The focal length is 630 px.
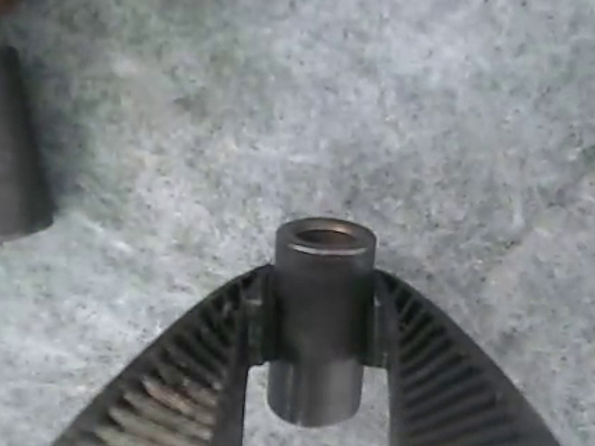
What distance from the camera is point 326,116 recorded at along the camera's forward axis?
128 mm

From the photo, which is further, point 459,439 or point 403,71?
point 403,71

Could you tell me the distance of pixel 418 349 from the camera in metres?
0.104

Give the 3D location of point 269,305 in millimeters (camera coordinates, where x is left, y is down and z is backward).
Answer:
(5, 15, -117)

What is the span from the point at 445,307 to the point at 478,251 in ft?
0.047

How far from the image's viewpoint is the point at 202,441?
8.6cm

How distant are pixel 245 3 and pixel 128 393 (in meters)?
0.075

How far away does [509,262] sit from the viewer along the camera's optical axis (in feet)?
0.441

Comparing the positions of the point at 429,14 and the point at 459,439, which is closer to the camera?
the point at 459,439

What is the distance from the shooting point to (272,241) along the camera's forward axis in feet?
0.440

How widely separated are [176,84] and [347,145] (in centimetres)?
3.6

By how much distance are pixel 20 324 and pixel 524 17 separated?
0.399 ft

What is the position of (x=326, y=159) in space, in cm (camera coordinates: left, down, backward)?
(-0.6, -1.3, -13.0)

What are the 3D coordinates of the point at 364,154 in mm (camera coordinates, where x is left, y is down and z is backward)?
(-14, -14, -130)

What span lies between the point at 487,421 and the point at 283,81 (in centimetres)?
7.5

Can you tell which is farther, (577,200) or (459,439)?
(577,200)

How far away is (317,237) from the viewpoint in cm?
12.0

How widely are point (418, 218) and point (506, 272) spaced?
2.3 cm

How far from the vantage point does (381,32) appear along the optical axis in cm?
12.4

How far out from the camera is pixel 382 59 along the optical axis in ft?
0.410

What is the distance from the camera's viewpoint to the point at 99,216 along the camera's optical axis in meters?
0.133
